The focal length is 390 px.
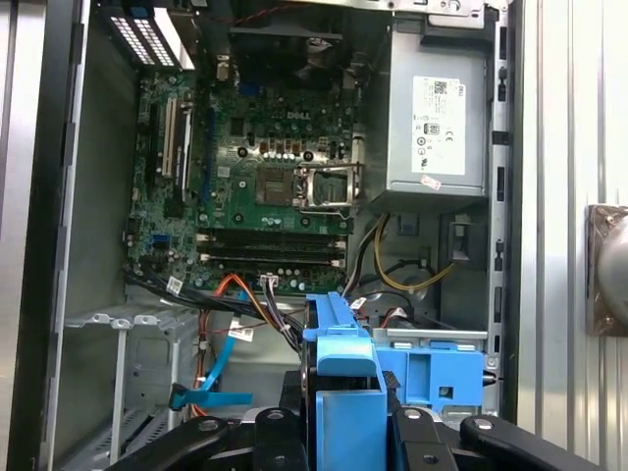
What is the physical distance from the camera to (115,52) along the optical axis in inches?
15.09

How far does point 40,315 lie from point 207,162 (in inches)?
8.59

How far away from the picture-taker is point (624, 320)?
45.1 centimetres

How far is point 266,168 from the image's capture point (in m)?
0.436

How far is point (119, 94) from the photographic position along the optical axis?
392 mm

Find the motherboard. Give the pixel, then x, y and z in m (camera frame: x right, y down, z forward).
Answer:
[266, 167], at (-0.051, -0.081, 0.437)

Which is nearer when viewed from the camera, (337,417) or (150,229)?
(337,417)

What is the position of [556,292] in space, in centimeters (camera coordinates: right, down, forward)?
(29.8, 6.4, 46.8)

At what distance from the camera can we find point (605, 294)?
1.489 ft

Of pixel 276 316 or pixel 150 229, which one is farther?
pixel 150 229

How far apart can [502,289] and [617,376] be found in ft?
1.035

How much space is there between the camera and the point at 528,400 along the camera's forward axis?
461 mm

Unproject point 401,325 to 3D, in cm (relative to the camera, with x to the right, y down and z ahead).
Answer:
(8.4, 8.0, 36.4)

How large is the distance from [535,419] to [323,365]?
0.462 m

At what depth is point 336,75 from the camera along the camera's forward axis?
37.8 cm

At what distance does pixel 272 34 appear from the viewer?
12.08 inches

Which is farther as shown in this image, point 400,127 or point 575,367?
point 575,367

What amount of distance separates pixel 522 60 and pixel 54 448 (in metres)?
0.468

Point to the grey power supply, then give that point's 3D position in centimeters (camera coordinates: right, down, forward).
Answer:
(439,122), at (10.0, -9.3, 30.6)
